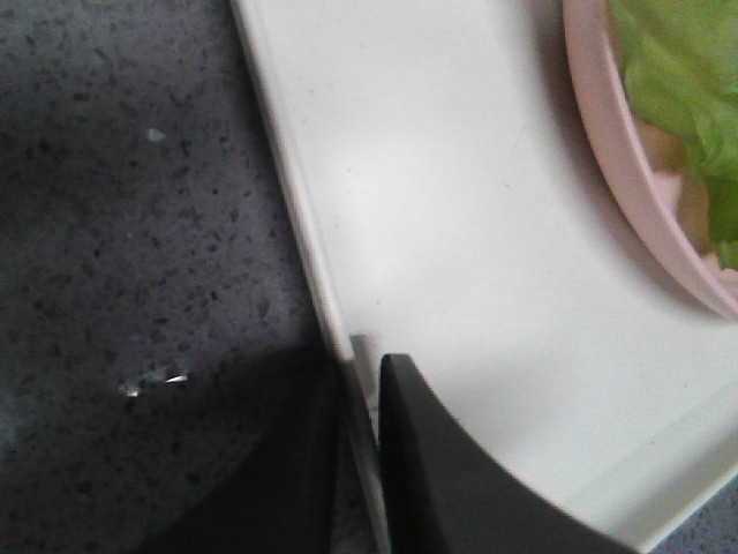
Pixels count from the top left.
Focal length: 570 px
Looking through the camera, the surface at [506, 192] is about 6.3 inches away.
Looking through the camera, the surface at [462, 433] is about 3.3 inches away.
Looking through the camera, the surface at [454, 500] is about 2.7 inches away.
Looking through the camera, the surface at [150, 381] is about 4.3 inches away.
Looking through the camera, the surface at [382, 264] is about 5.6 inches away.
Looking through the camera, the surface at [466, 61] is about 6.2 inches away.
